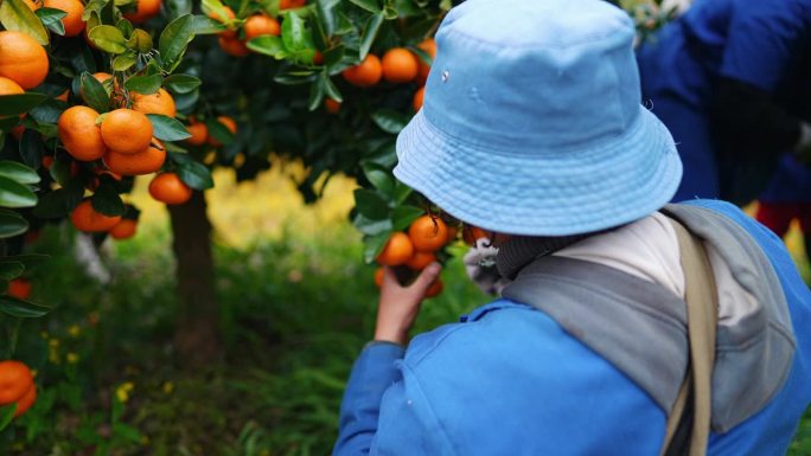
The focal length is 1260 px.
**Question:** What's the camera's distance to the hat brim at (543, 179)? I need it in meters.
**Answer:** I'd say 1.293 meters.

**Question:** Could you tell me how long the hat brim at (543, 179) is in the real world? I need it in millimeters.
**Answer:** I make the hat brim at (543, 179) about 293 millimeters.

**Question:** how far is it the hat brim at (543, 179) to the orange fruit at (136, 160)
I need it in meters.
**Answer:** Roughly 0.521 meters in a straight line.

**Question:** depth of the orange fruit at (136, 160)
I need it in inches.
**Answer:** Close to 59.9 inches.

